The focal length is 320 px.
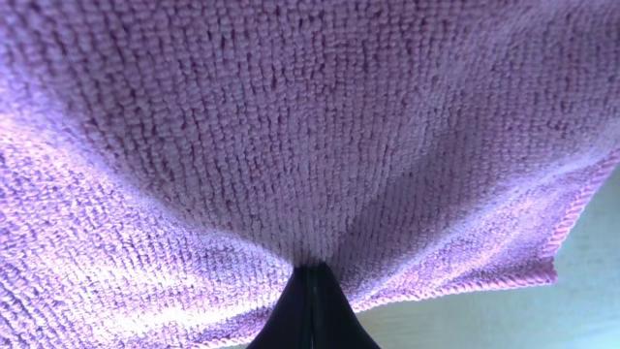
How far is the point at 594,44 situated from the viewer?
0.069 m

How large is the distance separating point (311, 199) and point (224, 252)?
1.10 inches

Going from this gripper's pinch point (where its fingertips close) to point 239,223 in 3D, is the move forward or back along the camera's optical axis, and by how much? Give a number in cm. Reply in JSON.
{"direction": "back", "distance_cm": 2.0}

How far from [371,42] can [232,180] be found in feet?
0.130

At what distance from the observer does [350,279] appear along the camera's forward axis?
0.309ft

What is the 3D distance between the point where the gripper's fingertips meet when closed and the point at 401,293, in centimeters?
3.8

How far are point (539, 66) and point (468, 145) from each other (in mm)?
23

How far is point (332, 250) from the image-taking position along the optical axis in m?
0.088

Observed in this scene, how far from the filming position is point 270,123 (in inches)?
2.50

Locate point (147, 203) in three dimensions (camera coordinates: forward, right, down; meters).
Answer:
(0.067, -0.034, 0.006)

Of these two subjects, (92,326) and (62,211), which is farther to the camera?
(92,326)

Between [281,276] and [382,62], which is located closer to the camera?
[382,62]

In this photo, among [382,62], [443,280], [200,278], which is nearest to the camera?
[382,62]

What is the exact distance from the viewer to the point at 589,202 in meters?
0.105

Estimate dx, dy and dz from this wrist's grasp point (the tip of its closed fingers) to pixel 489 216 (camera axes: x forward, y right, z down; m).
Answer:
(0.002, 0.057, -0.021)

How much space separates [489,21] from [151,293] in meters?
0.101

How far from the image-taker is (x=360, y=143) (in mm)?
71

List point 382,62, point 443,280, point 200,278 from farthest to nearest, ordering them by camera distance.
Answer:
point 443,280, point 200,278, point 382,62

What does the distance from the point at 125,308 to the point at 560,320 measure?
0.670ft

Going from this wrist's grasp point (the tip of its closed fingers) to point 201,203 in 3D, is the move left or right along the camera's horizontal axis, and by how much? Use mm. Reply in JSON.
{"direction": "left", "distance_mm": 23}

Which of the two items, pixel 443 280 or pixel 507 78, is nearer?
pixel 507 78

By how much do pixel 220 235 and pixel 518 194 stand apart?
8.6 cm

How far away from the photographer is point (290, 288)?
0.259 feet

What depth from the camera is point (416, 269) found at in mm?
105

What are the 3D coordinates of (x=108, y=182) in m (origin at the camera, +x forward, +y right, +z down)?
(0.063, -0.040, 0.002)

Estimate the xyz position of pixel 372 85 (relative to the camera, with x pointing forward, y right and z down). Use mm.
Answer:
(63, 13, -18)

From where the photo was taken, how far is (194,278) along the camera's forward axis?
0.084 m
